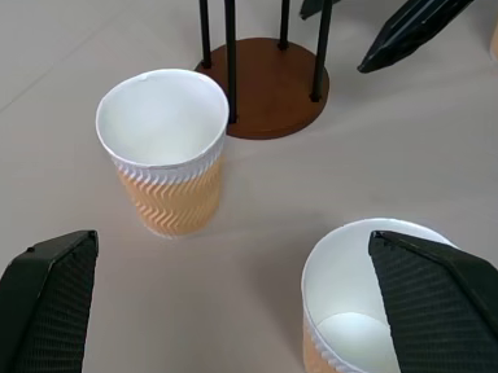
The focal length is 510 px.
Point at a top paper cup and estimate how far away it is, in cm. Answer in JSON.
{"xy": [161, 121], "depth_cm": 31.6}
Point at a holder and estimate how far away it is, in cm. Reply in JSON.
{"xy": [283, 99], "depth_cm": 39.2}
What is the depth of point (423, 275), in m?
0.083
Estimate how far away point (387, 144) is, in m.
0.361
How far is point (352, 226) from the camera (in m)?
0.235
